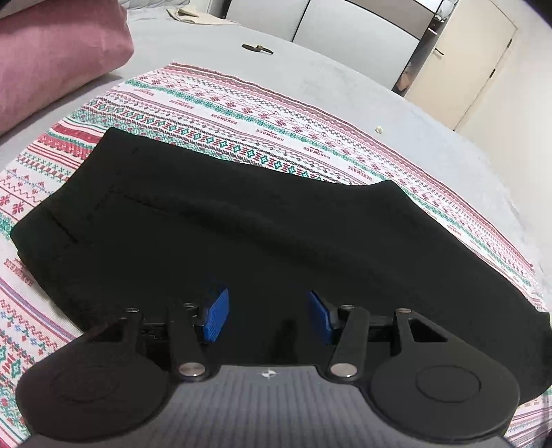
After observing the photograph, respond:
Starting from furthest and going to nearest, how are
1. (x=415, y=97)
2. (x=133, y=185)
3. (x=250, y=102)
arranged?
1. (x=415, y=97)
2. (x=250, y=102)
3. (x=133, y=185)

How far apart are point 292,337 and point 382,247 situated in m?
0.144

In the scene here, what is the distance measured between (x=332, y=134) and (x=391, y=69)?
1.598 meters

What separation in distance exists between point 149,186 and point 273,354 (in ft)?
0.560

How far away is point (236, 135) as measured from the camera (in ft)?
1.038

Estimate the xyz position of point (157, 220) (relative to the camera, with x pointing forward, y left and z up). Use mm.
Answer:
(192, 89, 15)

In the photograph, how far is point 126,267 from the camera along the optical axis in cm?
16.0

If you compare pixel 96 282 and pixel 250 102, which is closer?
pixel 96 282

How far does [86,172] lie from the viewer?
0.628 ft

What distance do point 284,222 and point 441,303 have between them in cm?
20.3

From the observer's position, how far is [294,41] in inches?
56.89

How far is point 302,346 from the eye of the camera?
16.5 cm

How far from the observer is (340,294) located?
0.671ft

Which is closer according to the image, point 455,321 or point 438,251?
point 455,321

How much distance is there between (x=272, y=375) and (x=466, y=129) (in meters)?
2.688

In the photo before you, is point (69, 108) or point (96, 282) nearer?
point (96, 282)

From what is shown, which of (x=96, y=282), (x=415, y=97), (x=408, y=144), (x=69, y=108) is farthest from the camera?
(x=415, y=97)

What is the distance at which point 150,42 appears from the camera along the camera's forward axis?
495 millimetres

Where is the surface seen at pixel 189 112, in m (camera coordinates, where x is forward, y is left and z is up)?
(0.318, 0.111, 0.179)

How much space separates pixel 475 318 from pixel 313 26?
1.931m

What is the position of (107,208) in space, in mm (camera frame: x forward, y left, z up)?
(182, 135, 25)

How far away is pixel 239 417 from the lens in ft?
0.149

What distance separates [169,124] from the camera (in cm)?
28.8
